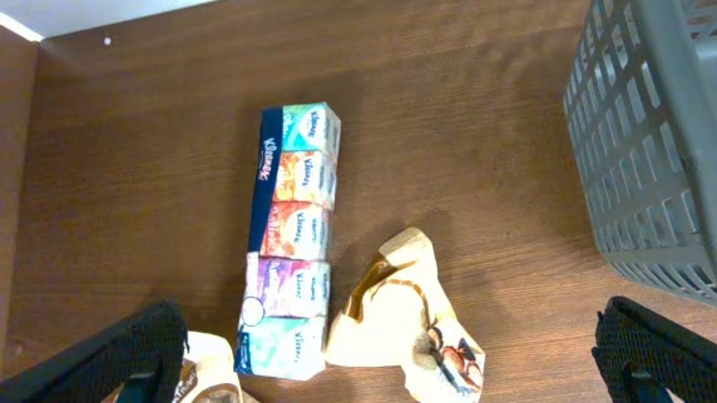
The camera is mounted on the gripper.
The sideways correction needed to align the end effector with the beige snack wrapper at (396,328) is 0.5 cm left.
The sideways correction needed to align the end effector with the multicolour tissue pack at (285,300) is 10.8 cm left.
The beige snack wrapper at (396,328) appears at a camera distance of 38.0 cm.
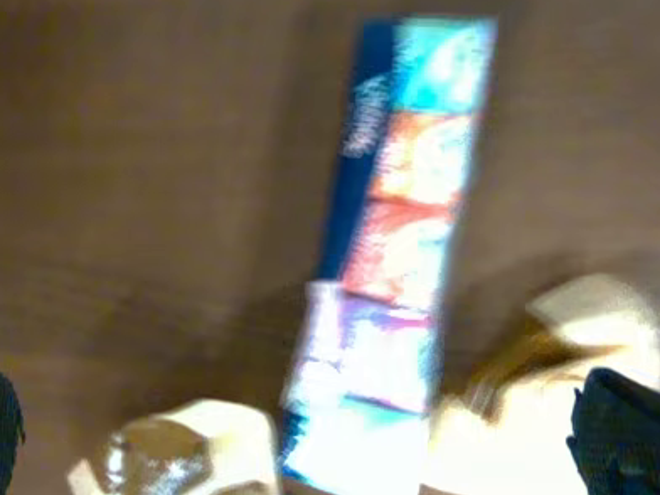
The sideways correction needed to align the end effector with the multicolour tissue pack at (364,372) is 2.8 cm right.
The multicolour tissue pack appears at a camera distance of 28.8 cm.
